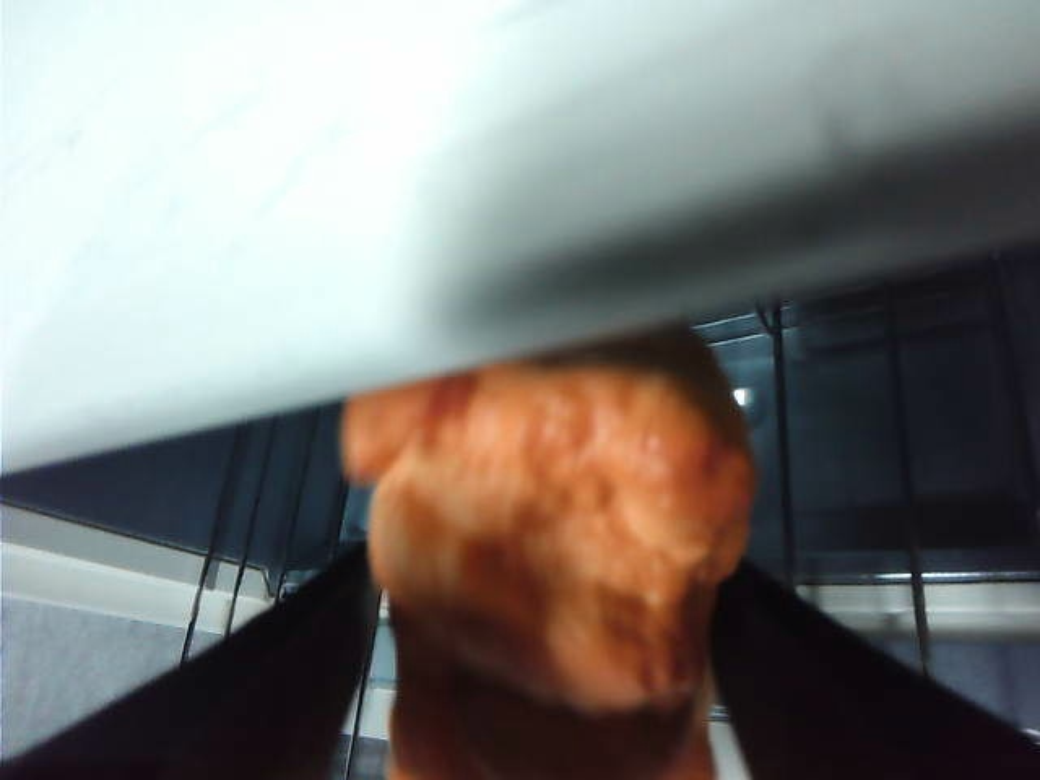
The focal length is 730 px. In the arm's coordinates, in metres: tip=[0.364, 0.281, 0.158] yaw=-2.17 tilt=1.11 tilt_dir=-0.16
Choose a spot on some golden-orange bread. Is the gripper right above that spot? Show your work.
Golden-orange bread: at (561, 504)
Where the gripper would land: (538, 563)
Error right in the image ≈ 0.028 m
Error up in the image ≈ -0.007 m (measured in the arm's xy plane; from this camera angle, the point appears above the landing spot)
Image right, in the arm's axes = (cos(yaw), sin(yaw)) = (cos(-2.17), sin(-2.17)) = (-0.564, -0.826)
Image up, in the arm's axes = (-sin(yaw), cos(yaw)) = (0.826, -0.564)
Move = error right · image right + error up · image up = 0.028 · (-0.564, -0.826) + (-0.007) · (0.826, -0.564) = (-0.022, -0.019) m
Goal = tip + move = (0.364, 0.281) + (-0.022, -0.019) = (0.342, 0.262) m
Length of the move = √((-0.022)² + (-0.019)²) = 0.029 m
Lined up (within 0.02 m)? 0.029 ≥ 0.02, so no
